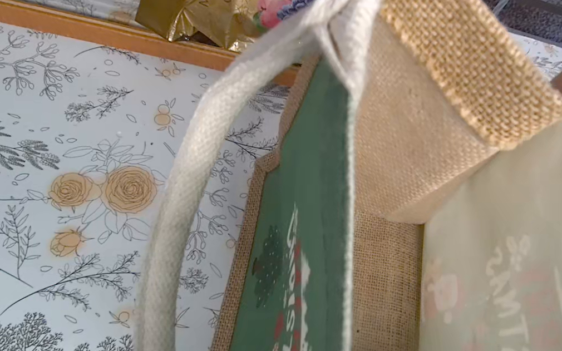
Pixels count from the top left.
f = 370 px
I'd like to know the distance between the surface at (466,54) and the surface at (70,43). 35 cm
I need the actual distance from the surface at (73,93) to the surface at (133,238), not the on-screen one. 13 cm
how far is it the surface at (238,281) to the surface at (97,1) 28 cm
